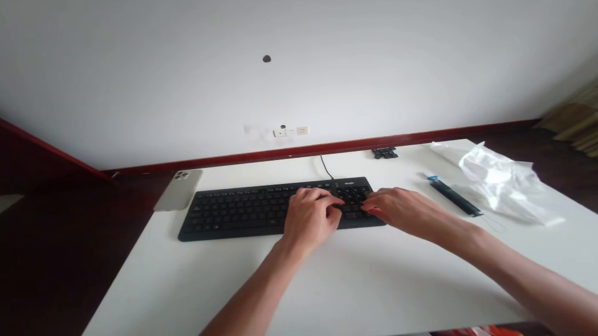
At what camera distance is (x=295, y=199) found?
353 mm

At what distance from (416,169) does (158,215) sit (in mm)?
656

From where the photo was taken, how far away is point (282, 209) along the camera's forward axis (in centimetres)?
38.7

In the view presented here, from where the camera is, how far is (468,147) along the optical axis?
0.507 metres

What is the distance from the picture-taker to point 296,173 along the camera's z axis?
1.591 ft

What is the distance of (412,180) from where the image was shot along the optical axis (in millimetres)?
439

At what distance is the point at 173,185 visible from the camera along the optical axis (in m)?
0.488

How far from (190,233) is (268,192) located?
7.61 inches

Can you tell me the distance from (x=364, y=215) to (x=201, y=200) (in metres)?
0.373

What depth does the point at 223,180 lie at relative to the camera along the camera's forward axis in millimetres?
482

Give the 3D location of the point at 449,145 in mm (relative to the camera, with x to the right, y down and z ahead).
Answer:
(432, -87, 517)

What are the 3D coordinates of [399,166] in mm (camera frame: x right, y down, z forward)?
(265, -6, 476)

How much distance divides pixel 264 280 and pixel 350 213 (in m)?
0.211

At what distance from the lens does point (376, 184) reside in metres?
0.431

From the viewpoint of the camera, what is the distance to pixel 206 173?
52.0cm

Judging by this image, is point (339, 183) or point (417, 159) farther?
point (417, 159)

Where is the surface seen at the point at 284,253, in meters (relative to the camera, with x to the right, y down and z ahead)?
(-0.022, 0.169, 0.276)

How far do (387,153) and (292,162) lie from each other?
0.913 ft

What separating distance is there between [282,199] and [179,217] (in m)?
0.247
